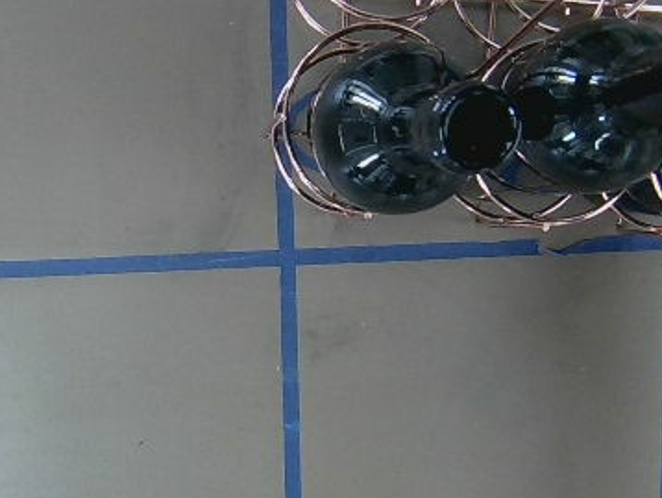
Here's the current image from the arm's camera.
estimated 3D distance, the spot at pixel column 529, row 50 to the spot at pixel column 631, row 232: 7 inches
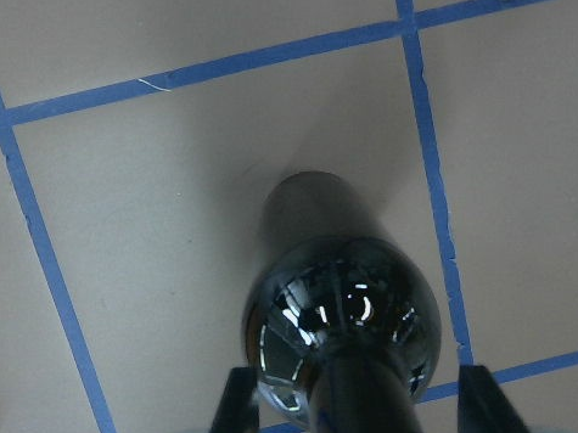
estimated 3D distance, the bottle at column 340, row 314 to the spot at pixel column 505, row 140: 8 inches
